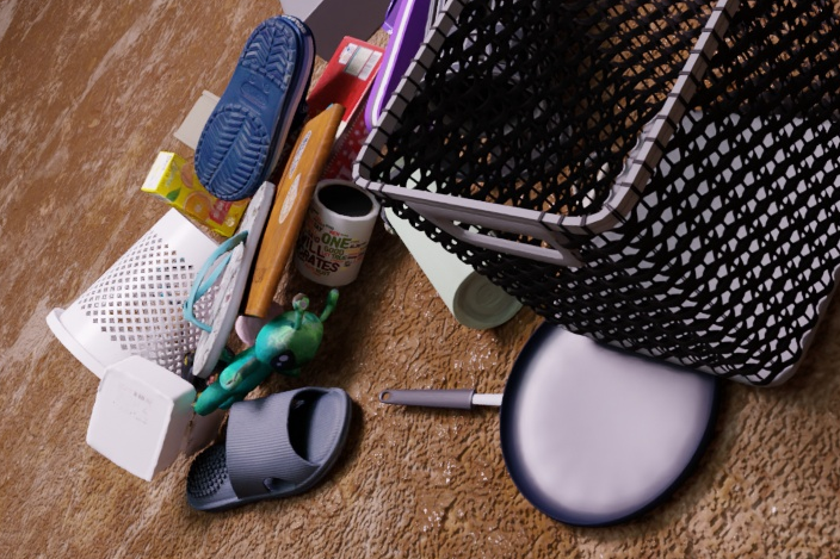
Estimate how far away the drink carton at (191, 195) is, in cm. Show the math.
Edge pixels: (150, 167), (240, 222)
Physical size across the line of sight ≈ 13.8 cm
Size in pixels = √((240 − 150)² + (222 − 167)²) = 105 px
Focal length ≈ 1090 px
Distance from the camera = focal length × physical size ÷ size in pixels = 1090 × 13.8 ÷ 105 = 143.3 cm
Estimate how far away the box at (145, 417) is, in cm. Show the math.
Edge pixels: (102, 376), (212, 440)
Physical size across the line of sight ≈ 14.2 cm
Size in pixels = √((212 − 102)² + (440 − 376)²) = 127 px
Distance from the camera = focal length × physical size ÷ size in pixels = 1090 × 14.2 ÷ 127 = 121.9 cm
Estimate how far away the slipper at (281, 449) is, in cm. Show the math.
Edge pixels: (191, 465), (350, 430)
Physical size across the line of sight ≈ 17.1 cm
Size in pixels = √((350 − 191)² + (465 − 430)²) = 163 px
Distance from the camera = focal length × physical size ÷ size in pixels = 1090 × 17.1 ÷ 163 = 114.3 cm
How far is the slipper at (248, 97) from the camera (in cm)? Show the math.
Edge pixels: (301, 20), (217, 198)
Physical size across the line of sight ≈ 23.6 cm
Size in pixels = √((301 − 217)² + (198 − 20)²) = 197 px
Distance from the camera = focal length × physical size ÷ size in pixels = 1090 × 23.6 ÷ 197 = 130.6 cm
